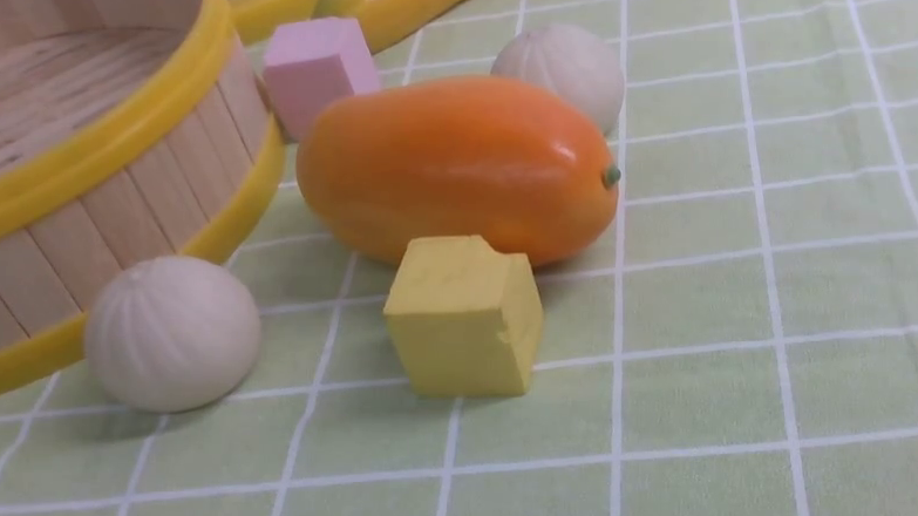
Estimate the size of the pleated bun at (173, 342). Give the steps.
Real span ≈ 4.8 cm
Opposite edges: (173, 256), (173, 412)
Span in the image = 412 − 256 = 156 px
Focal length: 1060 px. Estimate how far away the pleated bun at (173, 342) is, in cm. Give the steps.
Distance = focal length × real span ÷ span in the image = 1060 × 4.8 ÷ 156 = 32.6 cm
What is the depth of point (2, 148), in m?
0.431
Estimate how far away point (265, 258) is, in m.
0.384
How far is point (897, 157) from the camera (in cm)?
34.6
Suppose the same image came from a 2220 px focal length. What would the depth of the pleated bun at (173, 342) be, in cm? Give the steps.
Distance = focal length × real span ÷ span in the image = 2220 × 4.8 ÷ 156 = 68.3 cm
